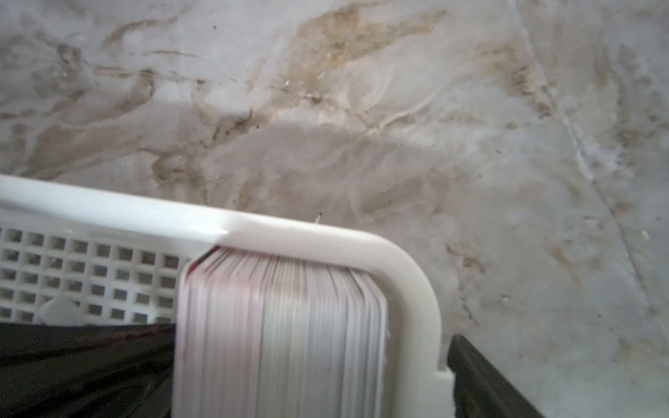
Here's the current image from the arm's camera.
3D dist pixel 36,103 to pixel 452,96 = 0.169 m
3D dist pixel 264,52 to pixel 306,152 = 0.041 m
3D dist pixel 596,241 to pixel 462,9 = 0.093 m
pixel 36,103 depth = 0.116 m
pixel 452,96 range from camera = 0.103 m
